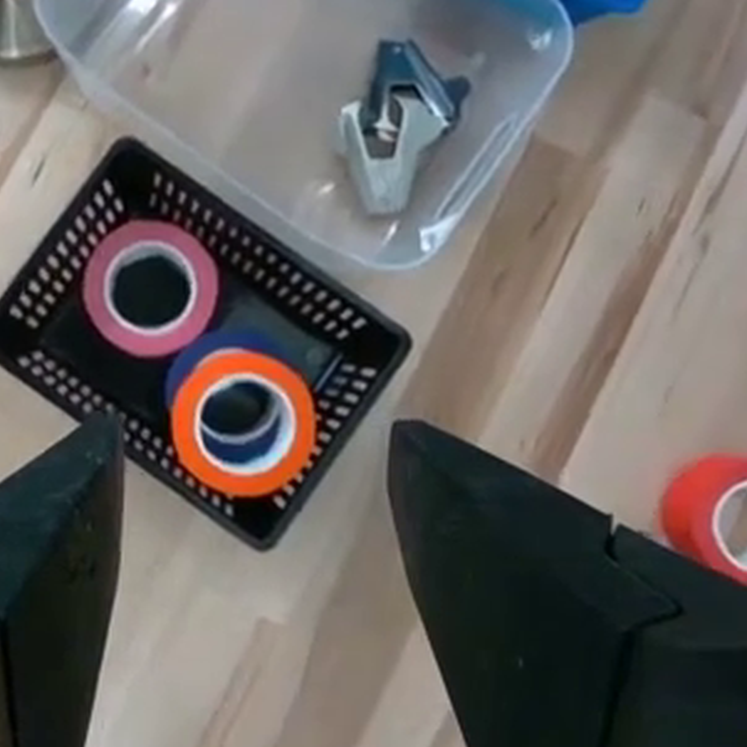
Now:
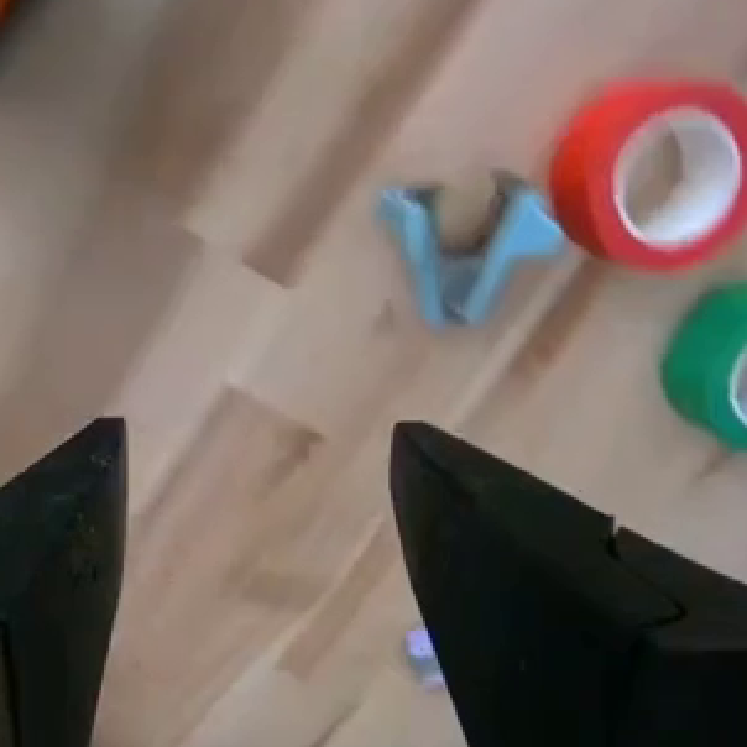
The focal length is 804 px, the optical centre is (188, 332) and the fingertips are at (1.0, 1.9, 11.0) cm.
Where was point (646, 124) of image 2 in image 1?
[723, 491]
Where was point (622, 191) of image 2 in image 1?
[718, 532]
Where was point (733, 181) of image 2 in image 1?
out of view
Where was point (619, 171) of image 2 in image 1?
[713, 520]
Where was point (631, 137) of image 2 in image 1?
[715, 498]
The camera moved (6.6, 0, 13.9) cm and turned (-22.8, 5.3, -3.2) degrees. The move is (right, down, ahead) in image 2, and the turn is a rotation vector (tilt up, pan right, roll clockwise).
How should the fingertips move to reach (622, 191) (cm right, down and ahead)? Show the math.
In image 1: (718, 532)
Lens distortion: small, but there's too little parallax to triangulate reliably
Depth by eye ≈ 25.9 cm
Right of the camera = (x - centre x) · depth / focal length = (622 - 188) · 25.9 / 804 = 14.0 cm
Down from the camera = (y - centre y) · depth / focal length = (191 - 332) · 25.9 / 804 = -4.5 cm
Offset = (right, down, depth) - fingertips = (14.0, -4.5, 25.9) - (1.0, 1.9, 11.0) = (13.0, -6.4, 14.9) cm
Would the fingertips close on that exact spot? no
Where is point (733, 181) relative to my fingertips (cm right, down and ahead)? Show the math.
In image 1: out of view, so can't triangulate
Depth by eye ≈ 26.0 cm
Right of the camera ≈ 17.8 cm
Down from the camera ≈ -4.9 cm
Offset = (right, down, depth) - fingertips = (17.8, -4.9, 26.0) - (1.0, 1.9, 11.0) = (16.8, -6.8, 15.0) cm
Would the fingertips close on that exact spot? no
